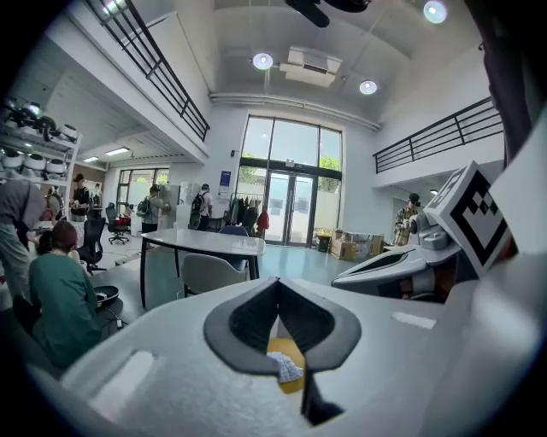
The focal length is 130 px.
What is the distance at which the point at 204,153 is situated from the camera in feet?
10.561

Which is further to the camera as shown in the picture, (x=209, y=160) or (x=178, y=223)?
(x=209, y=160)

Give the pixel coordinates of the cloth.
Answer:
(285, 366)

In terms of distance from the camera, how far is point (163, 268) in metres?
1.562

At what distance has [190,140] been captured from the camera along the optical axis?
2475 mm

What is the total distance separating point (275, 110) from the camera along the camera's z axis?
3.499 m

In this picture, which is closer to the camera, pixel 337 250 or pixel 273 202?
pixel 337 250

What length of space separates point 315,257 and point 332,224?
1378 millimetres

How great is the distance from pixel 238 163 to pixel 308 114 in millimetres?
2805

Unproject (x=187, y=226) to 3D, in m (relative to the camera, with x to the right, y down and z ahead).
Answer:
(-2.284, 0.286, 2.969)

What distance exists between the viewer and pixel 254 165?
149.72 inches

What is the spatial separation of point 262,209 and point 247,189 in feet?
2.728

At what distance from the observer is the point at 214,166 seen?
3470 millimetres

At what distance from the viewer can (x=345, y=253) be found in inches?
122.24

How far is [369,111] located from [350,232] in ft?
15.271

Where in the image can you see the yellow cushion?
(291, 348)

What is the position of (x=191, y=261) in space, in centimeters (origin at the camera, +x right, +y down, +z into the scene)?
(-44.8, 24.6, 59.9)

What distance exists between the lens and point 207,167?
345.4 cm
